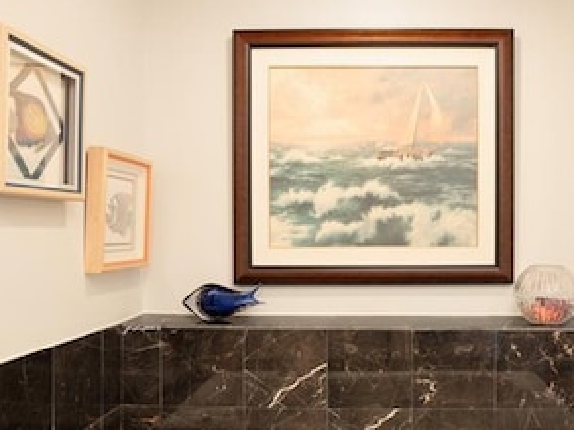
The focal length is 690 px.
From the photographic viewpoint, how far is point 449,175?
246 cm

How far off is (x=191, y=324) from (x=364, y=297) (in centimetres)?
62

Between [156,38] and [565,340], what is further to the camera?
[156,38]

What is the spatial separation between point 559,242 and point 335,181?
855 mm

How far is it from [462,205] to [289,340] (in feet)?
2.58

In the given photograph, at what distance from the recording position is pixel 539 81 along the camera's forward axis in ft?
8.05

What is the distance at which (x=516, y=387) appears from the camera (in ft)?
7.21

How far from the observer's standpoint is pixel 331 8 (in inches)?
101

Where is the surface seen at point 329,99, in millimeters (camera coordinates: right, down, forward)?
(161, -422, 2538)

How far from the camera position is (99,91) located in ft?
7.55

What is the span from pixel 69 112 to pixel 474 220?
137 centimetres

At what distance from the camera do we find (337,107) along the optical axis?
2.53 m

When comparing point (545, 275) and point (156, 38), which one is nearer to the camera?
point (545, 275)

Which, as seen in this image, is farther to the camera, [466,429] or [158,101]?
[158,101]

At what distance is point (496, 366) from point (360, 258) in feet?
2.04

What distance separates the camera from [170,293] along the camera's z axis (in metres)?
2.65

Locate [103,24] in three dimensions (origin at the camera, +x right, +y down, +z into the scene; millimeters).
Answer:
(-570, -605, 2330)

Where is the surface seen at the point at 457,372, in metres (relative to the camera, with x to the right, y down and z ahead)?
(0.57, 0.52, 2.22)

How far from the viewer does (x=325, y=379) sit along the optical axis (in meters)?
2.30

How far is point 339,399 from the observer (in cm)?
229

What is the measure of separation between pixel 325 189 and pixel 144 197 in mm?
632
